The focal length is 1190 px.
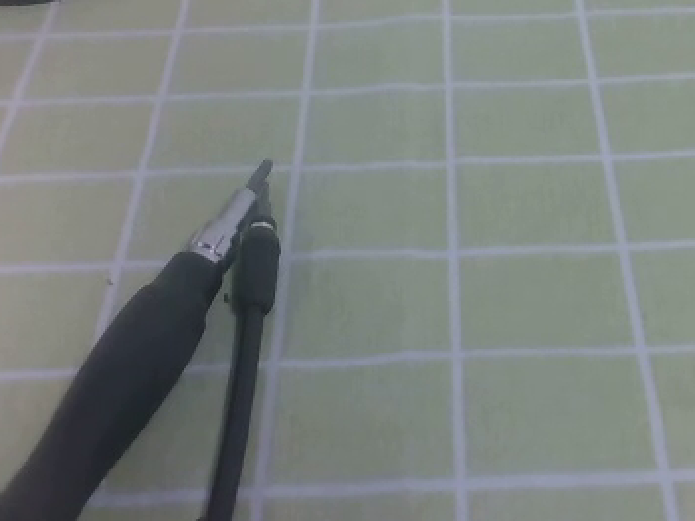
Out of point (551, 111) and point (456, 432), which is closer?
point (456, 432)

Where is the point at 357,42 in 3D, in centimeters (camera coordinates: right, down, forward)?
(0.4, -7.8, 42.7)

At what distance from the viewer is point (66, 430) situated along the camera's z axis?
0.288m

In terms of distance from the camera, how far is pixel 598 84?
39.8 centimetres

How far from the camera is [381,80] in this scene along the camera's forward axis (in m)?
0.410

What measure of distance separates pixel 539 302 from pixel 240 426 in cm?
8.9

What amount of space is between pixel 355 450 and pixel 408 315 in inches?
1.84

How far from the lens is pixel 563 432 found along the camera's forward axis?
29.5cm

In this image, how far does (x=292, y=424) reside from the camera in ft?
0.999

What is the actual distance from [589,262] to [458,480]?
0.275 ft

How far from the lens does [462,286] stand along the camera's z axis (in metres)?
0.334

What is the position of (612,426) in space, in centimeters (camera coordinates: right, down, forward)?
(6.6, 4.2, 29.5)

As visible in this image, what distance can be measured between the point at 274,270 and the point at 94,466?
3.07 inches

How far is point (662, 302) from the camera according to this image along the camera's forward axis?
0.323 metres

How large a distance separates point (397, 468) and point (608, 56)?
187mm

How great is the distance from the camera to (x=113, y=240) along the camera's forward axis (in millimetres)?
361

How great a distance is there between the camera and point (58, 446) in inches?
11.21

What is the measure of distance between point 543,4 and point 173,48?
136mm

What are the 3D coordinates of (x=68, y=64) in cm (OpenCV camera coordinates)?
(-9.8, -6.9, 43.1)

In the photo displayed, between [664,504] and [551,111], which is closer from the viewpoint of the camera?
[664,504]

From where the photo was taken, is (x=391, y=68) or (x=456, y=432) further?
(x=391, y=68)
